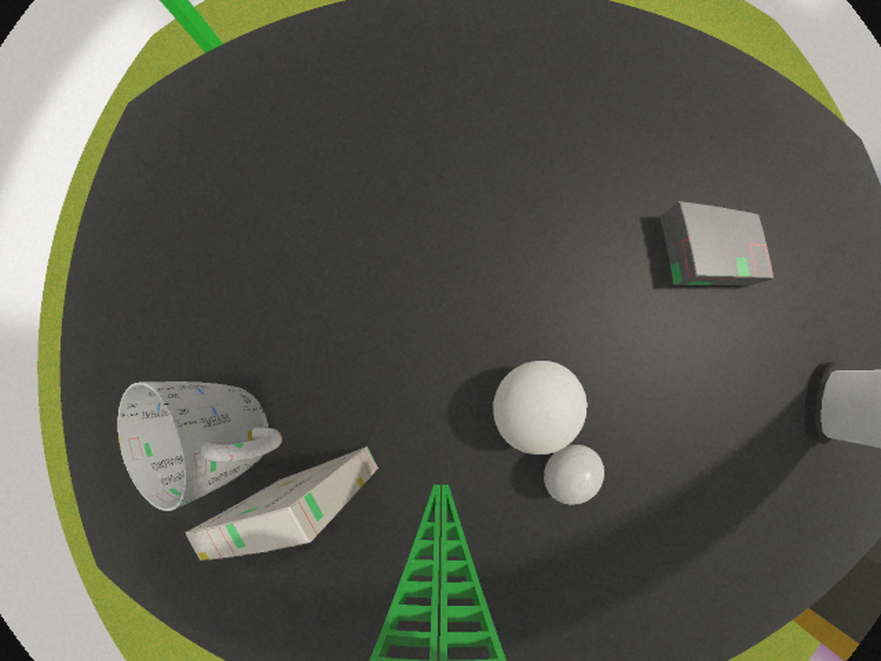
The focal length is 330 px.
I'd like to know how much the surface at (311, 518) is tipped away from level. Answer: roughly 90 deg
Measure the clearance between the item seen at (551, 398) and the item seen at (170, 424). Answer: roughly 5.3 in
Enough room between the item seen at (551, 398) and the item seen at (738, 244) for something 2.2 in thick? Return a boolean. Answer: true
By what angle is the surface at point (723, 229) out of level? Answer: roughly 0 deg
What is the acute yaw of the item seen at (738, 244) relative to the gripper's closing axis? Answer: roughly 3 deg
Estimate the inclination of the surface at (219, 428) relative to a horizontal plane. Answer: roughly 88 deg
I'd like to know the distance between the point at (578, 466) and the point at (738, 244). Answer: roughly 8.3 in
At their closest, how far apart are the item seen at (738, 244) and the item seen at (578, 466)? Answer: roughly 5.5 in
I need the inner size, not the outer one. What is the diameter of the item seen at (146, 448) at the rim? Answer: roughly 3.1 in
